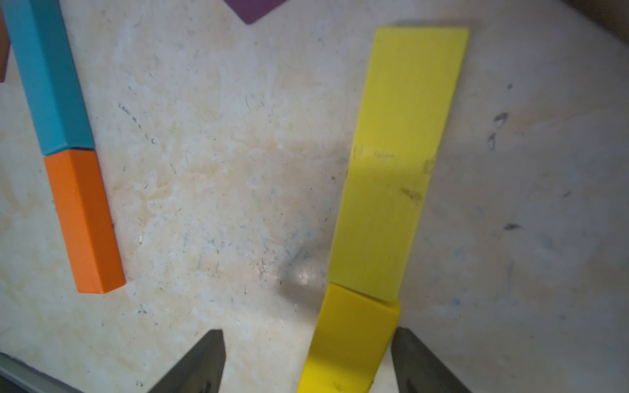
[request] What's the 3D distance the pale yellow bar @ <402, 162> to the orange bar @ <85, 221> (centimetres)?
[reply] 18.6
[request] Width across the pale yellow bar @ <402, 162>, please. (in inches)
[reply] 1.1
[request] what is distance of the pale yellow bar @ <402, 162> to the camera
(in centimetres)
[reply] 7.7
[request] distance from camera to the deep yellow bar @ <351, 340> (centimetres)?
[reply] 8.9
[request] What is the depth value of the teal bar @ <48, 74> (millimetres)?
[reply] 127
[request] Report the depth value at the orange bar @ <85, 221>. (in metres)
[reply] 0.138
